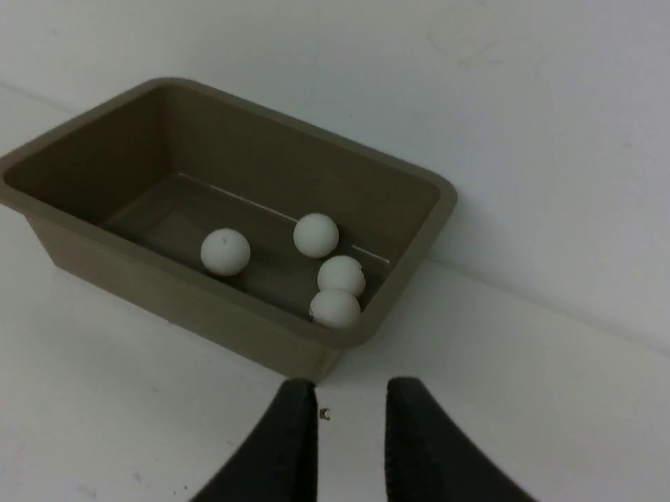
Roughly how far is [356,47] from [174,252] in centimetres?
23.2

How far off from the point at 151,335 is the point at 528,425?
291 mm

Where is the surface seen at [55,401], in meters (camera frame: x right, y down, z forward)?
(-0.187, 0.101, 0.423)

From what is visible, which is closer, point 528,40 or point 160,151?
point 528,40

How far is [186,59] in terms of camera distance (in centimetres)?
59.5

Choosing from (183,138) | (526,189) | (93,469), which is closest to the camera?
(93,469)

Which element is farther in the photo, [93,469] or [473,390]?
[473,390]

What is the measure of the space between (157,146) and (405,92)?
0.797 feet

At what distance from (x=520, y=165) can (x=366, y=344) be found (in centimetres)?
19.1

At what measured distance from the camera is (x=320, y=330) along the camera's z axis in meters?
0.389

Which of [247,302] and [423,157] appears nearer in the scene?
[247,302]

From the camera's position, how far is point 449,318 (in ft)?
1.795

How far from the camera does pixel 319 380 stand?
459 millimetres

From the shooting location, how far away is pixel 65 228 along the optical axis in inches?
16.22

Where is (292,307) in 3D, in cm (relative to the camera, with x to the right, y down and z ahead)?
(-3.5, 4.7, 52.6)

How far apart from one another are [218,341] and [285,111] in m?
0.228

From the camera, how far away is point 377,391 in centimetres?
47.2

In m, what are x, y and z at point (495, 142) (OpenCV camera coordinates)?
(0.129, -0.087, 0.513)

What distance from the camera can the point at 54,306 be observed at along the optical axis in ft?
1.591

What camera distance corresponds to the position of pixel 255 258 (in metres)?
0.565

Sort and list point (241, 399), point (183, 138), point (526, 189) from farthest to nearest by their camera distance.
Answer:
point (183, 138) → point (526, 189) → point (241, 399)

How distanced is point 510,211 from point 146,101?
336 millimetres

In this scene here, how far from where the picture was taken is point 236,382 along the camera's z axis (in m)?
0.458
